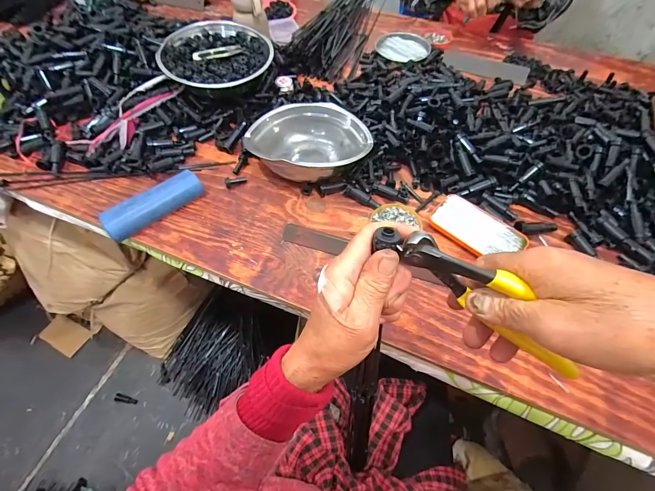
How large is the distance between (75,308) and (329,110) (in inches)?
36.01

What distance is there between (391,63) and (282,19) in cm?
36.2

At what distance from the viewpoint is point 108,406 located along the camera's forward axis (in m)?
1.098

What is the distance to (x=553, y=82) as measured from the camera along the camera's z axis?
776 millimetres

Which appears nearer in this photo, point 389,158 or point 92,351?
point 389,158

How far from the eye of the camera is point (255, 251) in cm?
53.6

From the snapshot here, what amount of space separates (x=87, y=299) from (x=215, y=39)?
0.755 meters

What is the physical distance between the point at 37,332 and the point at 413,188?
141.0cm

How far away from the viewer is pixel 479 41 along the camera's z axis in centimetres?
89.5

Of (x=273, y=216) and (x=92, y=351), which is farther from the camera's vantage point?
(x=92, y=351)

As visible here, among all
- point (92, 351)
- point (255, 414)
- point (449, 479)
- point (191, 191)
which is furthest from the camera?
point (92, 351)

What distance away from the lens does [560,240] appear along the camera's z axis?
547 millimetres

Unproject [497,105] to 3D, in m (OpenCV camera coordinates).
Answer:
(0.367, -0.302, 0.719)

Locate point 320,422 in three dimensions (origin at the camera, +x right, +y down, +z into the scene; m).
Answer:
(-0.010, 0.264, 0.497)

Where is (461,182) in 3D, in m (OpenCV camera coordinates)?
(0.239, -0.112, 0.595)

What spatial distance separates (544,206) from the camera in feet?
1.906

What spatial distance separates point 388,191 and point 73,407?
1.238 m

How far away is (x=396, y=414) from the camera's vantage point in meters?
0.490

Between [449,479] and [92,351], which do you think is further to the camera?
[92,351]

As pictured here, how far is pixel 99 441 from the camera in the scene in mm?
1041

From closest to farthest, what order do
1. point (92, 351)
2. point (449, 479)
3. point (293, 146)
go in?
point (449, 479) < point (293, 146) < point (92, 351)

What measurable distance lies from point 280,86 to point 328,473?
2.358 feet

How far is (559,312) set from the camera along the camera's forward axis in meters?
0.183
